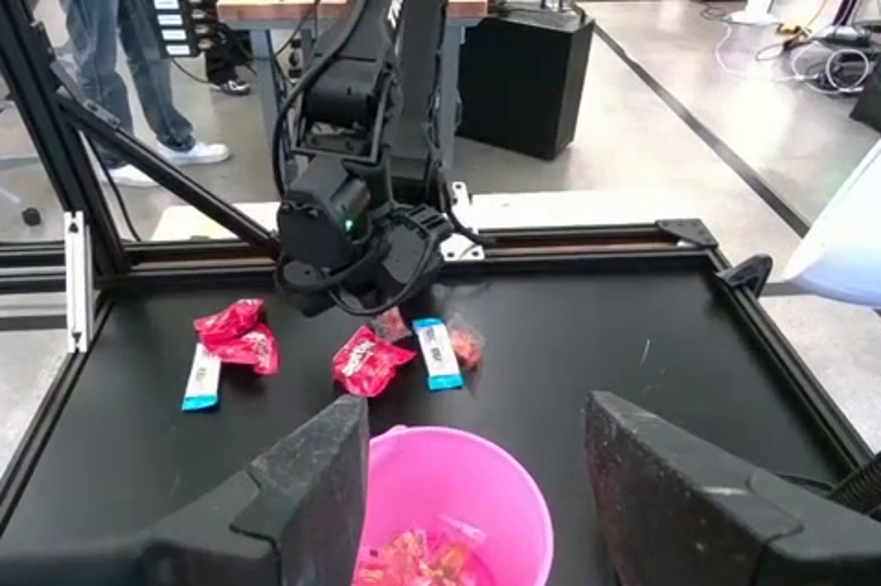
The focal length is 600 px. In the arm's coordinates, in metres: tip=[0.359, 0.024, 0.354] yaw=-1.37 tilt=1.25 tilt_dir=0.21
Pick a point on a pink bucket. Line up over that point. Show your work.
Pink bucket: pixel (442, 471)
Going straight down, the gripper lands: below the picture
Offset right in the picture ~ 0.002 m
Offset up in the picture ~ 0.189 m
Picture right, in the arm's axes = (cos(yaw), sin(yaw)) = (cos(-1.37), sin(-1.37)) = (0.199, -0.980)
Picture up, in the arm's axes = (-sin(yaw), cos(yaw)) = (0.980, 0.199)
Move = offset right * picture right + offset up * picture up = 0.002 * (0.199, -0.980) + 0.189 * (0.980, 0.199) = (0.186, 0.036) m
Goal = tip + move = (0.359, 0.024) + (0.186, 0.036) = (0.545, 0.060) m
Distance to move = sqrt(0.186**2 + 0.036**2) = 0.189 m
Lined up already (within 0.02 m)? 0.189 >= 0.02, so no
